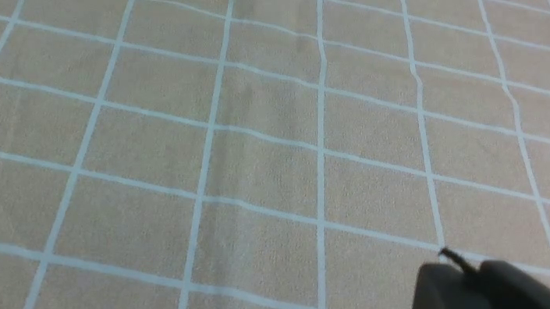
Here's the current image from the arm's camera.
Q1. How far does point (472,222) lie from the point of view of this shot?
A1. Approx. 11.8 inches

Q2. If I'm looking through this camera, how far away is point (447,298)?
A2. Approx. 4.2 inches

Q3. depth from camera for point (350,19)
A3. Approx. 14.9 inches

